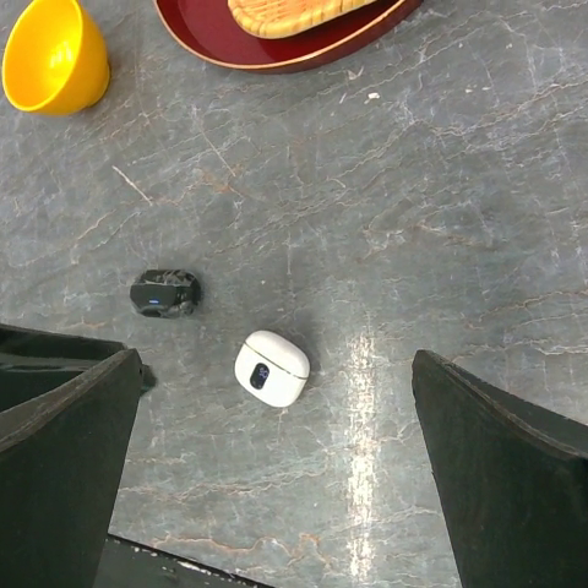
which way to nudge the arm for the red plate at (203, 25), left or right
left
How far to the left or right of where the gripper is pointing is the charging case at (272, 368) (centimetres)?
left: 0.4
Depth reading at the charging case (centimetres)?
32.7
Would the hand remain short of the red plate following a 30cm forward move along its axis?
Yes.
